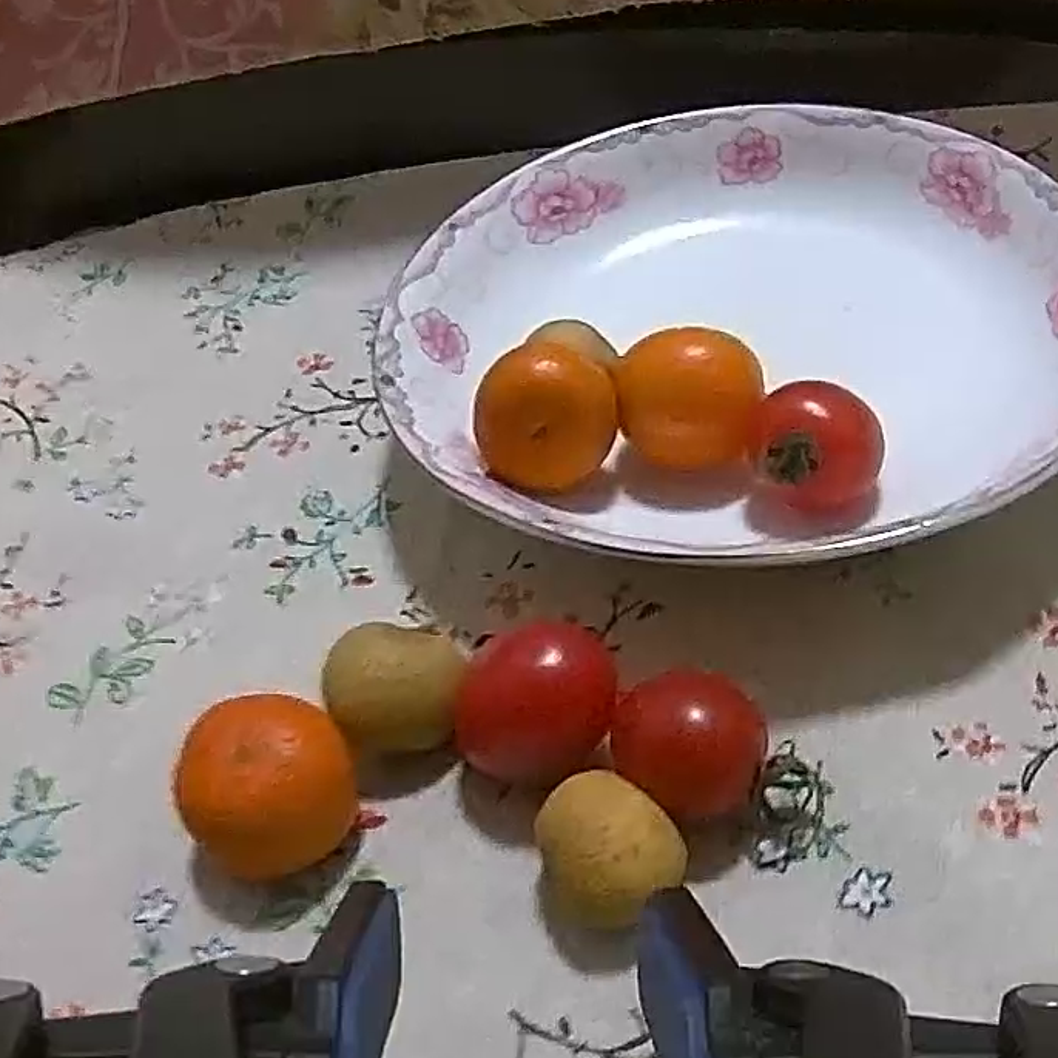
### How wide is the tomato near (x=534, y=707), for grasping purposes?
about 2.8 cm

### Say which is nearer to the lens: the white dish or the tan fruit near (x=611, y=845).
the tan fruit

